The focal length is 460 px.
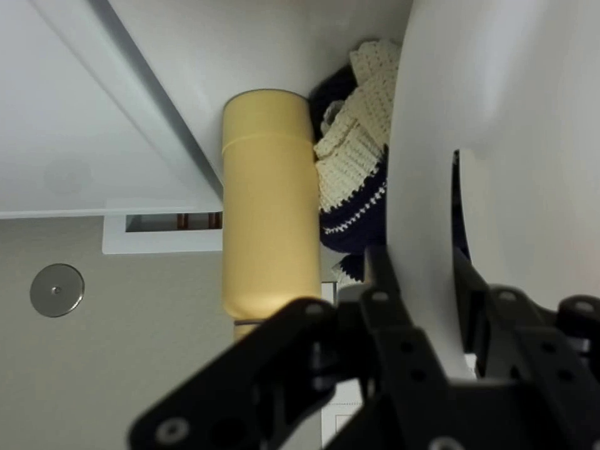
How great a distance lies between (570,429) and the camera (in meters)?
0.071

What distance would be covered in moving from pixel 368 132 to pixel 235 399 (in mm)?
338

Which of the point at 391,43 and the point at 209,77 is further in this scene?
the point at 209,77

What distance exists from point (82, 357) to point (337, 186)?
670mm

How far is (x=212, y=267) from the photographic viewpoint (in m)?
0.891

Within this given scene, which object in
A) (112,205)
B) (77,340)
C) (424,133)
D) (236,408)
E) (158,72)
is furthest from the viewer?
(77,340)

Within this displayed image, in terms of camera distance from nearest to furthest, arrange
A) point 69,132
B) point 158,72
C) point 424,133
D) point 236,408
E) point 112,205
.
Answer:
point 236,408 < point 424,133 < point 158,72 < point 69,132 < point 112,205

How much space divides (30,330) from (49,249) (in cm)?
15.2

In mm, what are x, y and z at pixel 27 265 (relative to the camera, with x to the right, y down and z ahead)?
(-509, 77, 894)

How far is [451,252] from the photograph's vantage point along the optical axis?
147mm

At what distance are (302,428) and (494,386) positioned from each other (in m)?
0.786

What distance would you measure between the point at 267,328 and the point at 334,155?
1.045ft

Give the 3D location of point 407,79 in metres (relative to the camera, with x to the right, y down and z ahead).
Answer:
(0.035, -0.048, 0.150)

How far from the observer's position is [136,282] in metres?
0.887

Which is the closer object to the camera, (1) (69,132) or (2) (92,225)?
(1) (69,132)

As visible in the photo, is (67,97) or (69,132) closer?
(67,97)

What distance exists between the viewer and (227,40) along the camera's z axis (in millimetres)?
356

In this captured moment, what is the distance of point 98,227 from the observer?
2.969 feet

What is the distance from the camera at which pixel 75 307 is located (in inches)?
34.66

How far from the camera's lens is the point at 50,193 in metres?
0.714

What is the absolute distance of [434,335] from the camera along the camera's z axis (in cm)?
14.0

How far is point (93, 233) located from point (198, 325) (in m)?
0.269

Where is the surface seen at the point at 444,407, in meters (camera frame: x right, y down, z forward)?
(0.025, 0.031, 0.077)
